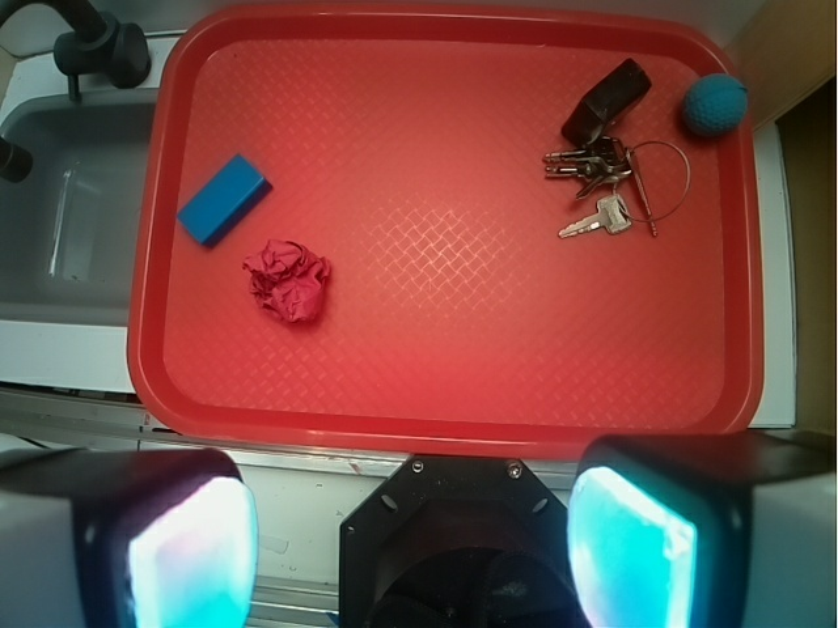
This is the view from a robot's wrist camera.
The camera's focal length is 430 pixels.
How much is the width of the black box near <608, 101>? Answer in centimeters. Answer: The black box near <608, 101> has a width of 2cm.
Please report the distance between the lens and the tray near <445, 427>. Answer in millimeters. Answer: The tray near <445, 427> is at a depth of 273mm.
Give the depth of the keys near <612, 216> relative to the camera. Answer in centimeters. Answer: The keys near <612, 216> lies at roughly 28cm from the camera.
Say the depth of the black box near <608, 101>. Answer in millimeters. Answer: Measured from the camera, the black box near <608, 101> is 257mm away.
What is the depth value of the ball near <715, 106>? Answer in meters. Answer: Looking through the camera, the ball near <715, 106> is about 0.26m away.
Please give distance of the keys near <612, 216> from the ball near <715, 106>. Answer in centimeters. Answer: The distance of the keys near <612, 216> from the ball near <715, 106> is about 10cm.
